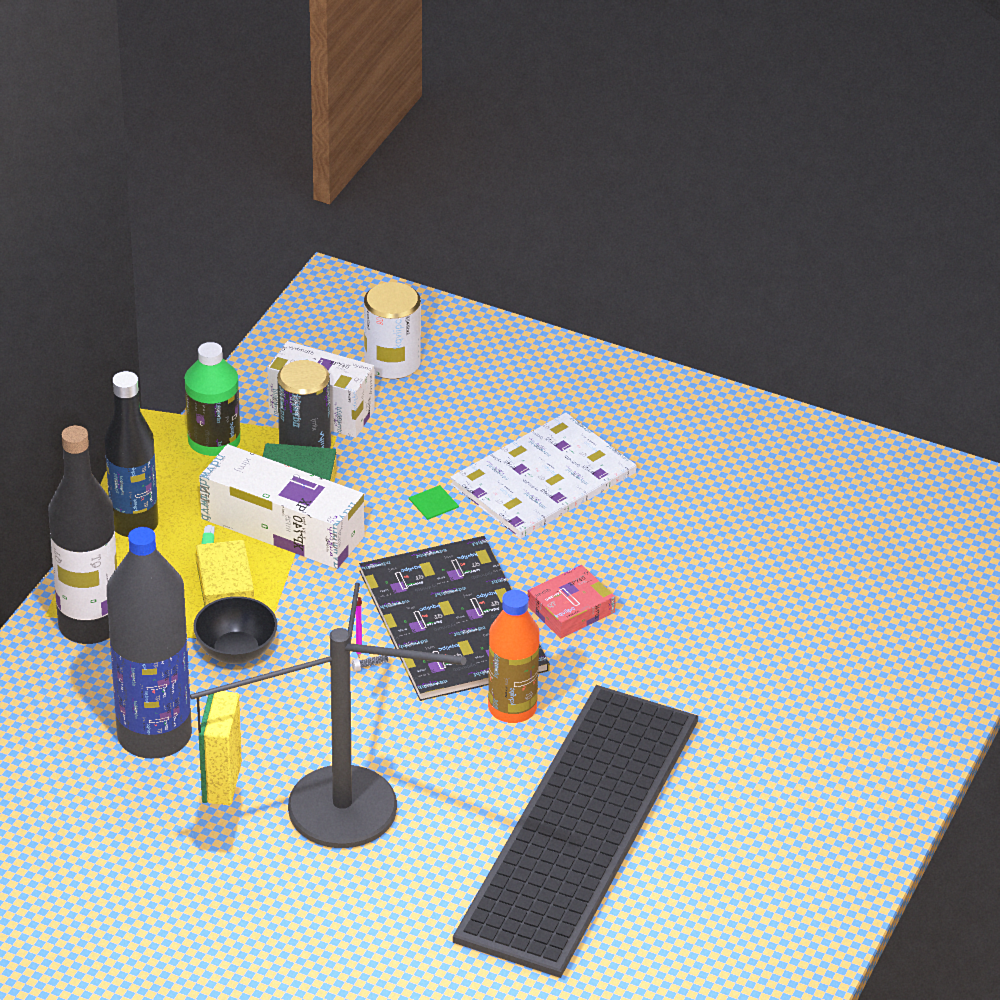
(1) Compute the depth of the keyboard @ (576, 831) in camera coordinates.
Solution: 13.7 ft.
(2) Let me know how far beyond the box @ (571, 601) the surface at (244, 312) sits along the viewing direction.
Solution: 5.3 ft.
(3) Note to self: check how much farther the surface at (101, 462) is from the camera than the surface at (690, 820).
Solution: 3.5 ft.
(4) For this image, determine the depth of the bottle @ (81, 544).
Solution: 14.1 ft.
